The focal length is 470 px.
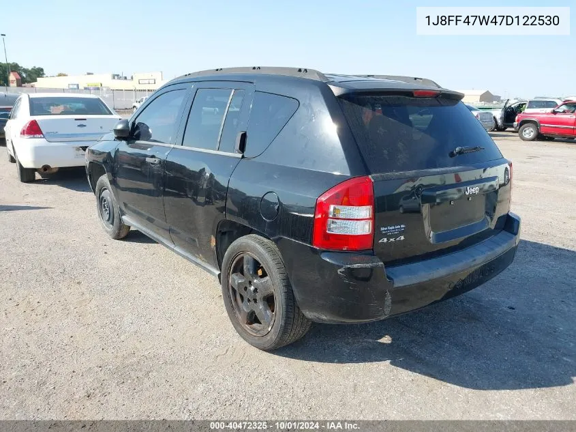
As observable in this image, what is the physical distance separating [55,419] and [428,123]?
9.22ft

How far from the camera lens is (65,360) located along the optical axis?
3.09m

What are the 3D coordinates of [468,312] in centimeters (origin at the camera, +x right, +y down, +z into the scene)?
(146, 78, 377)

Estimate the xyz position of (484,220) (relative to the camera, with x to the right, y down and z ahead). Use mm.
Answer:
(1361, 28, 3244)

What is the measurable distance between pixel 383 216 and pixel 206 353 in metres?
1.54

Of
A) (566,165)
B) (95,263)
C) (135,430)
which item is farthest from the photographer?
(566,165)

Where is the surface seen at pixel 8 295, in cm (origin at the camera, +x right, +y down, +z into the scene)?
(-242, 69, 406)

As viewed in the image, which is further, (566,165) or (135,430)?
(566,165)

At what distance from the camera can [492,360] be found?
10.2 feet

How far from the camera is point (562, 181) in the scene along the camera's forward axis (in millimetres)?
9859

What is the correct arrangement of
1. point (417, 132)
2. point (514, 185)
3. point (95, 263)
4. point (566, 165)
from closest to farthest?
point (417, 132), point (95, 263), point (514, 185), point (566, 165)

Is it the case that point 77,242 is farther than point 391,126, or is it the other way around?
point 77,242

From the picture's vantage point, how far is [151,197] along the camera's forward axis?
13.8ft

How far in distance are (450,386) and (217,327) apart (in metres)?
1.69

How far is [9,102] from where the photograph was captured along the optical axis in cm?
1590

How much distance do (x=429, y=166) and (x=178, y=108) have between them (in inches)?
90.3

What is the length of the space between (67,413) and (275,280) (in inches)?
54.3

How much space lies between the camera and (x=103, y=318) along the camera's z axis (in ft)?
12.0

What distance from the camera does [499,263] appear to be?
10.8 ft

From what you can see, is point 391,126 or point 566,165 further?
point 566,165

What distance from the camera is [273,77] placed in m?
3.24

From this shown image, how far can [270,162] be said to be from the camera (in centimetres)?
300

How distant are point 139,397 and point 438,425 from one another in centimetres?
168
